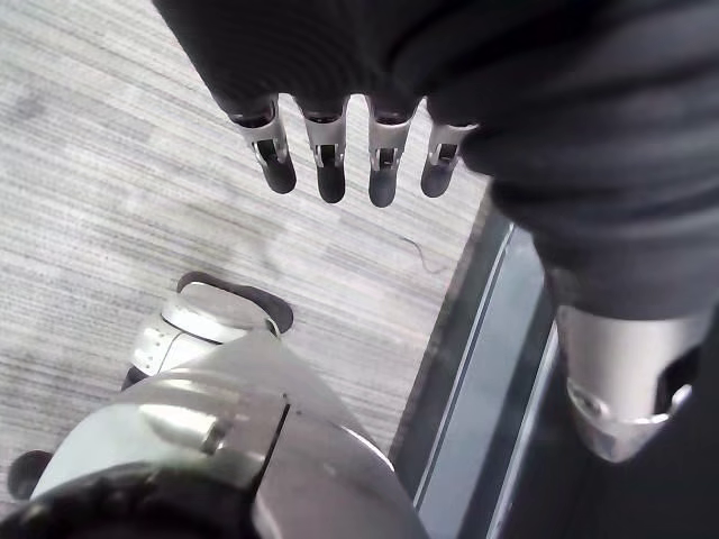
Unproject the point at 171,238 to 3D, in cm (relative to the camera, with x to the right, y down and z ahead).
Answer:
(-29.9, -6.1, 51.2)

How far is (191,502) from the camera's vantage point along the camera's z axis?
0.101 meters

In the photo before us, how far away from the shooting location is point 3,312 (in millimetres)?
460

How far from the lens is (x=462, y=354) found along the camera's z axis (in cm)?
55.3

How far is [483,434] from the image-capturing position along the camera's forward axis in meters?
0.549

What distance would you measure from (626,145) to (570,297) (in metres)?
0.034

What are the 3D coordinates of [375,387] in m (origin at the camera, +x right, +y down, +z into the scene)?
(0.009, 0.199, 0.627)

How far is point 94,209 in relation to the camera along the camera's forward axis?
482 millimetres

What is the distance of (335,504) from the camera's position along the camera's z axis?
0.116m

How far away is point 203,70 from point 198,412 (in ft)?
0.383

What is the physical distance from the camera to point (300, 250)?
0.568m

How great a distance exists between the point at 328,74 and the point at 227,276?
509mm

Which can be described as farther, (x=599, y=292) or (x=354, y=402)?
(x=354, y=402)

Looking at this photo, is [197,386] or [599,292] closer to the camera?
[599,292]

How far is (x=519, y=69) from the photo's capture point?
0.051m

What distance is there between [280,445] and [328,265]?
1.530 feet

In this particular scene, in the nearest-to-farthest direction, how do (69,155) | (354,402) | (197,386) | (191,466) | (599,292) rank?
1. (599,292)
2. (191,466)
3. (197,386)
4. (69,155)
5. (354,402)

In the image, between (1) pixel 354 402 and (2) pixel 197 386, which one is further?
(1) pixel 354 402

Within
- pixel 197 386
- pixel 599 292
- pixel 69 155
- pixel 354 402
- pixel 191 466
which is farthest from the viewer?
pixel 354 402

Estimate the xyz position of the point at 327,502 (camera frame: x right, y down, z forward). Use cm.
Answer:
(-1.5, 7.4, 11.4)

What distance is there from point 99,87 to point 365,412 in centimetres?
64.7

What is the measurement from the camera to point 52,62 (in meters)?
0.456

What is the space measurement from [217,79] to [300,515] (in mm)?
127
